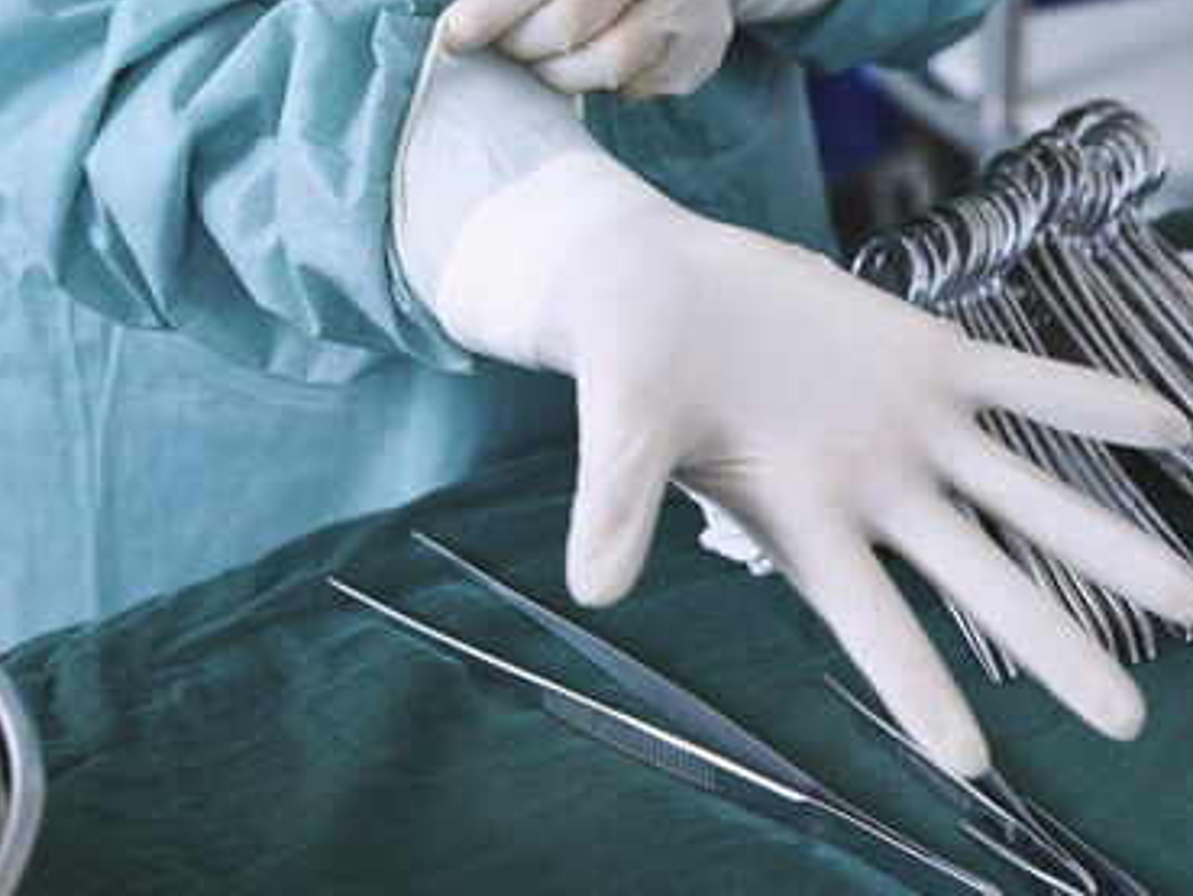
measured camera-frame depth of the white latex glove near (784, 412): 60 centimeters
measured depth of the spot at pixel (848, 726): 65 centimeters
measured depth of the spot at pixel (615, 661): 67 centimeters
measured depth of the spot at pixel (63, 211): 71 centimeters
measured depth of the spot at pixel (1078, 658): 56 centimeters
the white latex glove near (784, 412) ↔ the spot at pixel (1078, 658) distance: 10 centimeters
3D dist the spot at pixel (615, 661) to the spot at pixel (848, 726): 7 centimeters
